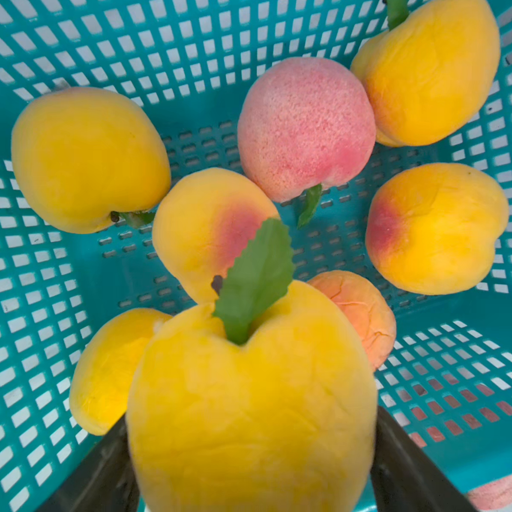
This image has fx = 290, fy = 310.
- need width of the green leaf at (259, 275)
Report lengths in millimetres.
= 16
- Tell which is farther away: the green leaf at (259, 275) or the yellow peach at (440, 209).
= yellow peach
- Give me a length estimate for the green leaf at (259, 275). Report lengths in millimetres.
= 29
